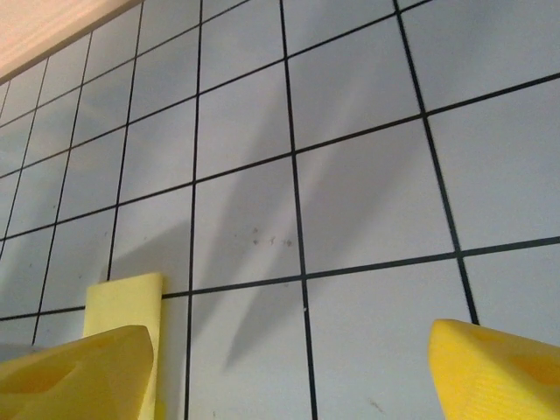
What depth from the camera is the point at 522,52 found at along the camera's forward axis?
225 millimetres

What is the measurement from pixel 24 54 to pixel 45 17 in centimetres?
9.9

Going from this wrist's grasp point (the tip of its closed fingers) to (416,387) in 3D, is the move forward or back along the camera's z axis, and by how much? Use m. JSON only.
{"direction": "forward", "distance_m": 0.100}

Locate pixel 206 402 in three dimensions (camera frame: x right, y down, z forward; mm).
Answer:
(-52, 135, 245)

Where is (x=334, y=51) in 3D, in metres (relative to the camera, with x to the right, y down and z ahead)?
(0.047, -0.139, 0.293)

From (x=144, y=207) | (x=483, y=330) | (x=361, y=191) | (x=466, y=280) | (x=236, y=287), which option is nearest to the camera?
(x=483, y=330)

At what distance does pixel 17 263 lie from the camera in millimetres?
403

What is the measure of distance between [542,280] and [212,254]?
22.0 cm

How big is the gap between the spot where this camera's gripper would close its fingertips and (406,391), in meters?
0.140

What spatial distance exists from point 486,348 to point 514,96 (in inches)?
8.21

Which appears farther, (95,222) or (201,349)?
(95,222)

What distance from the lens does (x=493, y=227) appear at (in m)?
0.201

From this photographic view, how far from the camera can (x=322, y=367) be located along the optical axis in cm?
21.8

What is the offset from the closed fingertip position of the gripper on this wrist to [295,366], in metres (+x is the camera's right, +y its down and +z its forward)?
(0.008, 0.066, 0.133)

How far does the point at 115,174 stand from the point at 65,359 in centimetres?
33.6

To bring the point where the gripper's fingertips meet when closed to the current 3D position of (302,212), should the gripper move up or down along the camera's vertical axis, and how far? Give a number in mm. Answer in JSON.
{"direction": "up", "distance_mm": 36}

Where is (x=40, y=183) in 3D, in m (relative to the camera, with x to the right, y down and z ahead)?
(-0.305, -0.039, 0.437)

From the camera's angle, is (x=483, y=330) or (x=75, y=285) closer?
(x=483, y=330)

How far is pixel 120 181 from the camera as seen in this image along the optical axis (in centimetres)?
36.7

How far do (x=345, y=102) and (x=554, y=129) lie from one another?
0.137 m

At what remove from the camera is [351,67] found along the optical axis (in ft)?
0.921

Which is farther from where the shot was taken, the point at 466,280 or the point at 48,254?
the point at 48,254

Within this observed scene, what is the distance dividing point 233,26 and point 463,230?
0.305m

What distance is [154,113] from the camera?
14.82 inches

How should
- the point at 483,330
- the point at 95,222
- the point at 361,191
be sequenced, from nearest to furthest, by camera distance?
the point at 483,330
the point at 361,191
the point at 95,222

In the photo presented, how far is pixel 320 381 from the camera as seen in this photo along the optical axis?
217 mm

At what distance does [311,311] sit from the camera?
9.16 inches
